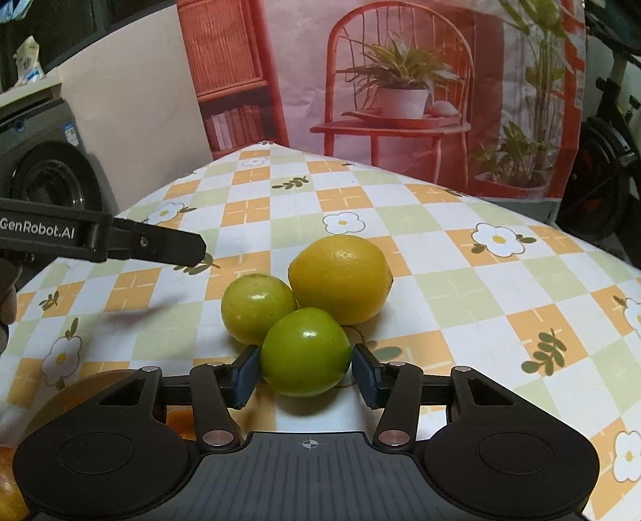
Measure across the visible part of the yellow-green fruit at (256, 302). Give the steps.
Real size ≈ 4.6 cm
Opposite edges: (227, 331), (280, 280)
Size in pixels = √((280 - 227)² + (331 - 280)²) = 74 px
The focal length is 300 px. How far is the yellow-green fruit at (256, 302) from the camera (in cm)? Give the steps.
Depth = focal length · real size / size in pixels = 300 · 4.6 / 74 = 18.6 cm
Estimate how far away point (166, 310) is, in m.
0.227
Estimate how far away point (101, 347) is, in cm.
20.2
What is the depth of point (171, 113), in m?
0.881
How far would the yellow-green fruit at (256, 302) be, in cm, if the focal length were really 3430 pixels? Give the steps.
Depth = focal length · real size / size in pixels = 3430 · 4.6 / 74 = 213.2 cm
